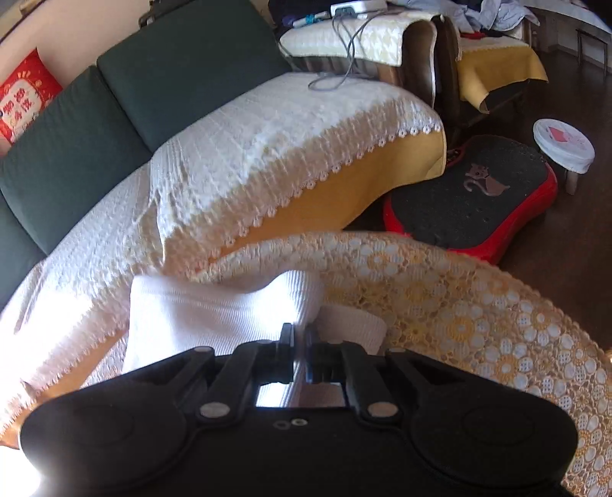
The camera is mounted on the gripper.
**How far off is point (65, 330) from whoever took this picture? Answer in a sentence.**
That's 0.445 m.

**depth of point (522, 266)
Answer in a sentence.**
I'd say 0.596 m.

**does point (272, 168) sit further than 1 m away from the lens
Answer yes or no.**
No.

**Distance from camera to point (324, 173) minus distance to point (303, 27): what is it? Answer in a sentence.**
Depth difference is -0.141 m.

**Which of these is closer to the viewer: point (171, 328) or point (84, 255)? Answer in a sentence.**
Point (171, 328) is nearer.

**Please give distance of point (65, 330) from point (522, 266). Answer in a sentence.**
My estimate is 1.123 m.

